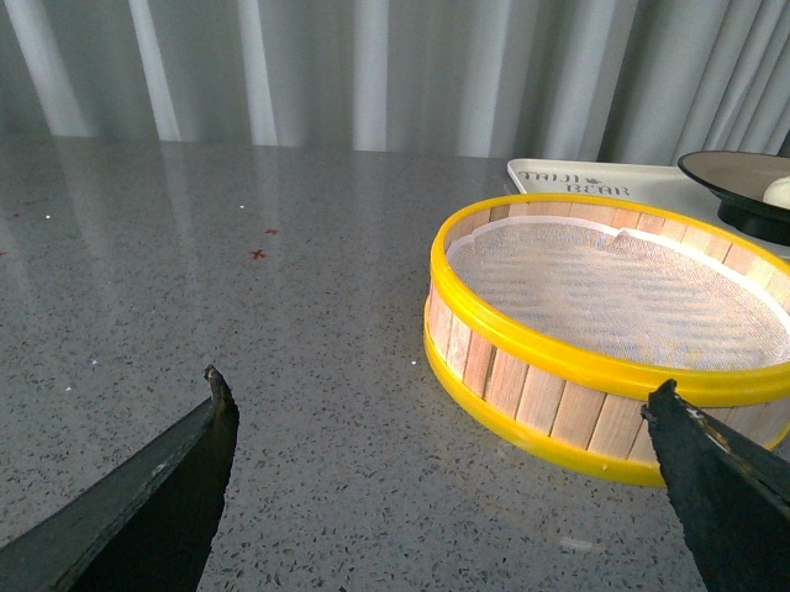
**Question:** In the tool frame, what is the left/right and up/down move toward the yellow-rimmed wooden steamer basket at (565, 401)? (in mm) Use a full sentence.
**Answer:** Aligning the claw with the yellow-rimmed wooden steamer basket at (565, 401) in the gripper's frame takes 69 millimeters to the right and 80 millimeters down.

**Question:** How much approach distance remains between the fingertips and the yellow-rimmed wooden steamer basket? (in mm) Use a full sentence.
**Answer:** For the fingertips to be even with the yellow-rimmed wooden steamer basket, the arm must advance 93 millimeters.

